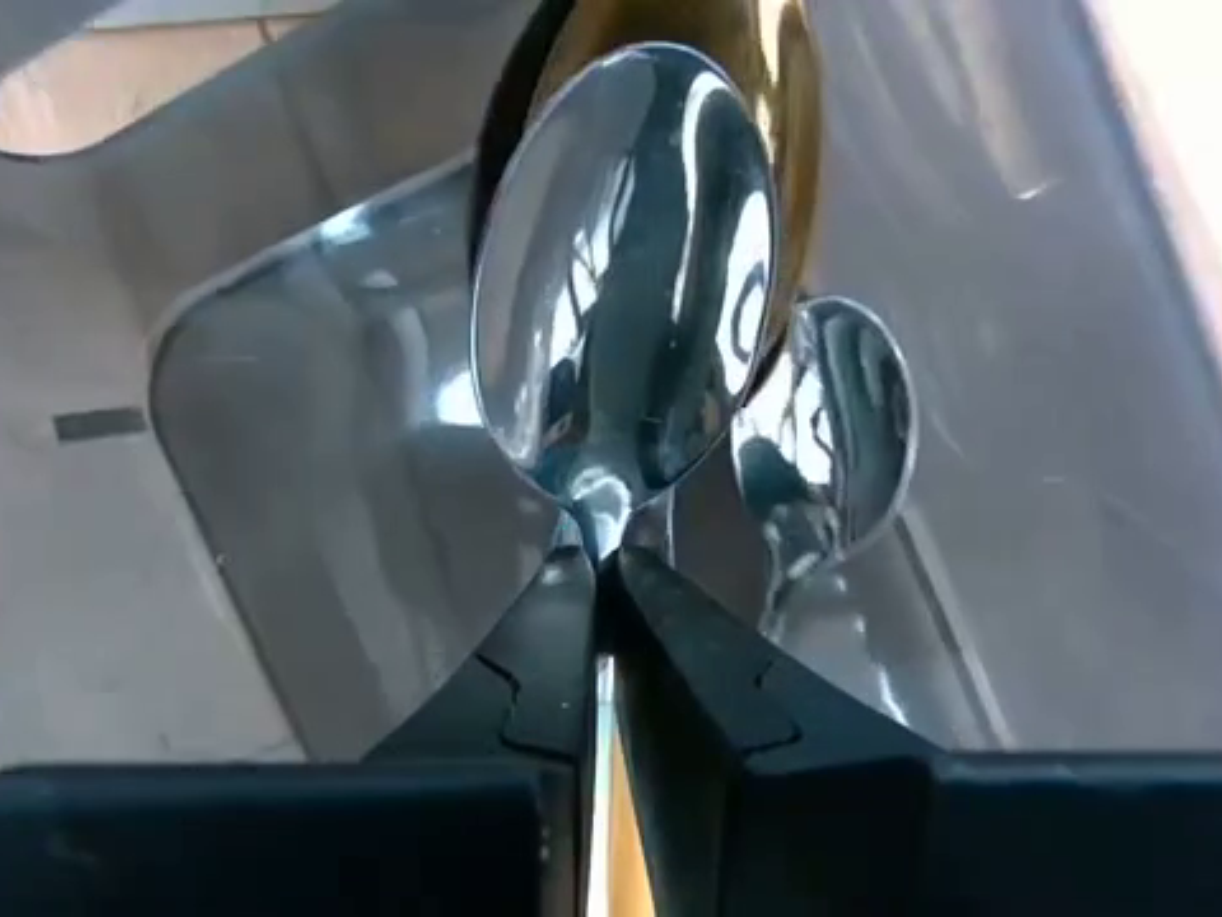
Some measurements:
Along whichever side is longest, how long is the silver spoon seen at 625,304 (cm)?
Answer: 5.6 centimeters.
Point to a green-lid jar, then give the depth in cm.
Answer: No green-lid jar in view, so I can't say.
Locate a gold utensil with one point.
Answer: 770,62
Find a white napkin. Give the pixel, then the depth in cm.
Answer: The camera can't see the white napkin from here.
